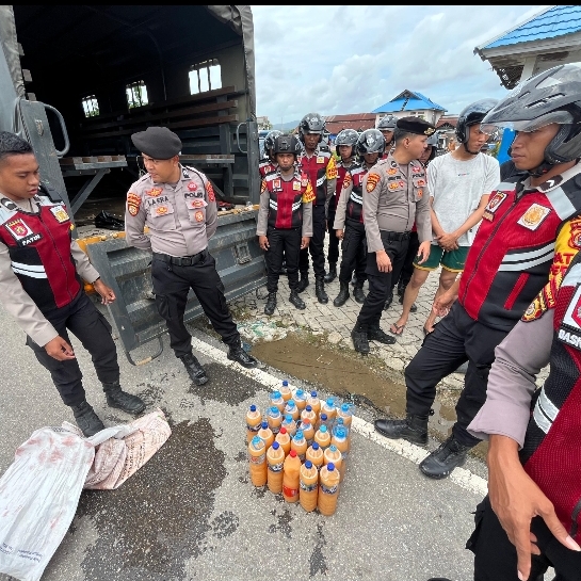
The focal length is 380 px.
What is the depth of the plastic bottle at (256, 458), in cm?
246.9
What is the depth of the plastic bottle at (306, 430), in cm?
264.5
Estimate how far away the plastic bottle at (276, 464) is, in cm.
245.5
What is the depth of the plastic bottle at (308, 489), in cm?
233.4
